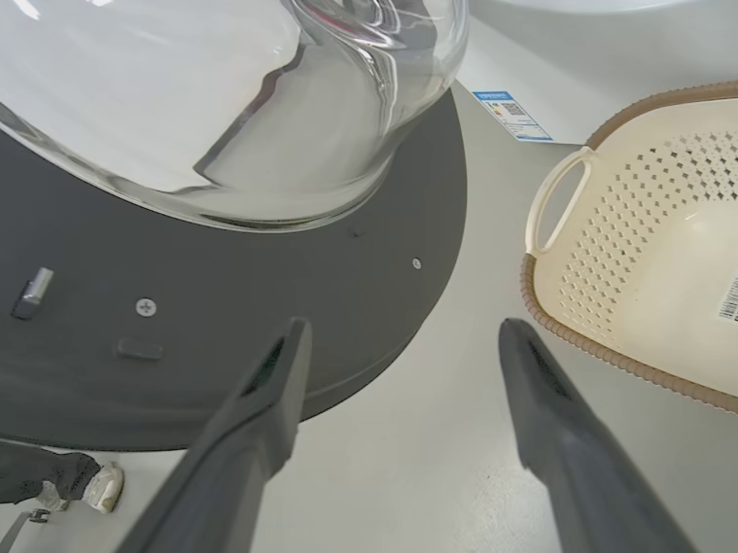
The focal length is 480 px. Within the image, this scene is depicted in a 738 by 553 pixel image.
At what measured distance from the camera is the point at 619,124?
39.3cm

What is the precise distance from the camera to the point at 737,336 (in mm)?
379

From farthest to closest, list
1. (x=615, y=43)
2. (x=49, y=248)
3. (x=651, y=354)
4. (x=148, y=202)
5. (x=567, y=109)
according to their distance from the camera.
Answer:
1. (x=567, y=109)
2. (x=651, y=354)
3. (x=615, y=43)
4. (x=148, y=202)
5. (x=49, y=248)

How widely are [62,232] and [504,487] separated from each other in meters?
0.454

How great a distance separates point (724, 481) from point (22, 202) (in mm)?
468

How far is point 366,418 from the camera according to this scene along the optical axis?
26.50 inches

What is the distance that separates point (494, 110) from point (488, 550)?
0.495 meters

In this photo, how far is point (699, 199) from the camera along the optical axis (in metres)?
0.429

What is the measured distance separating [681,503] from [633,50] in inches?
14.21

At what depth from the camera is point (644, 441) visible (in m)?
0.410

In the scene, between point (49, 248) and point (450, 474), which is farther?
point (450, 474)

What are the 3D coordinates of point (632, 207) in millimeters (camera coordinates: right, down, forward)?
(250, -66, 441)

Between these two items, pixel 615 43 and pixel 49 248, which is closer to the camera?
pixel 49 248

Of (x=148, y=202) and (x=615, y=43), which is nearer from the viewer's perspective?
(x=148, y=202)

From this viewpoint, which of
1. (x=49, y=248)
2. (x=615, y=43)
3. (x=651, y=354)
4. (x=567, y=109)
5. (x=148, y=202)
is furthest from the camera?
(x=567, y=109)

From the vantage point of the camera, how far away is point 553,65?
435 mm

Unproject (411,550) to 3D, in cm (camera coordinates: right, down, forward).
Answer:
(4.6, 29.5, 52.2)

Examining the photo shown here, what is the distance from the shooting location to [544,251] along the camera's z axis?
0.408 meters

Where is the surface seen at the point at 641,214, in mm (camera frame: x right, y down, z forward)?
(262, -60, 447)

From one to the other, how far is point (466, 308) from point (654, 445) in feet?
0.884

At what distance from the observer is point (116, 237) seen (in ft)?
0.556

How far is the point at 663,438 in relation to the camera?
15.70 inches

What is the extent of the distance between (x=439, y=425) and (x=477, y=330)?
122 mm
